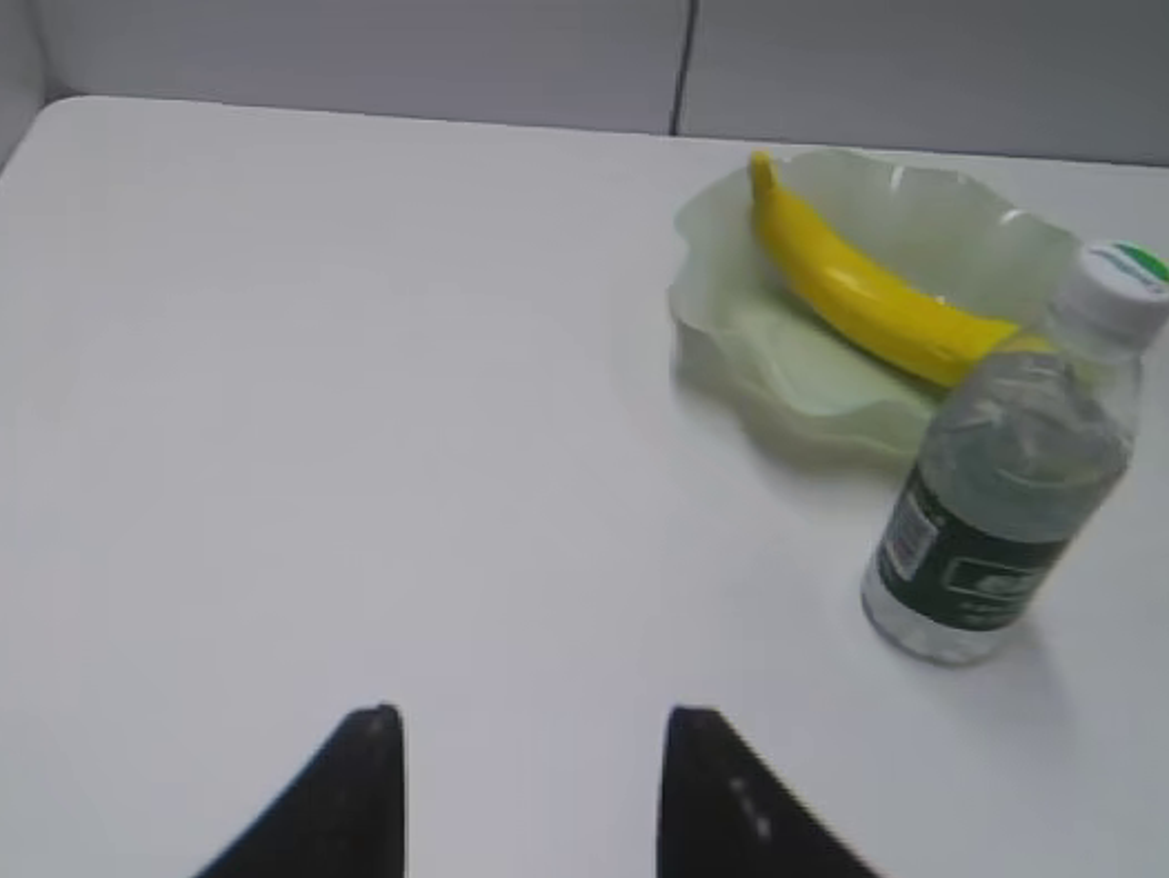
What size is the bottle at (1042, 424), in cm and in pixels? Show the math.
True span ≈ 16.6 cm
Opposite edges: (889, 640), (1160, 260)
Apparent span = √((1160 − 889)² + (640 − 260)²) = 467 px
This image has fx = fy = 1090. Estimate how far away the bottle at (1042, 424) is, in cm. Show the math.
Distance from the camera = focal length × true span ÷ apparent span = 1090 × 16.6 ÷ 467 = 38.7 cm
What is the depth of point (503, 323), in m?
0.558
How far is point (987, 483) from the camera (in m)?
0.364
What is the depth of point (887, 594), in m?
0.419
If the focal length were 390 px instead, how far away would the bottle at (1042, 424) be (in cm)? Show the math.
Distance from the camera = focal length × true span ÷ apparent span = 390 × 16.6 ÷ 467 = 13.9 cm
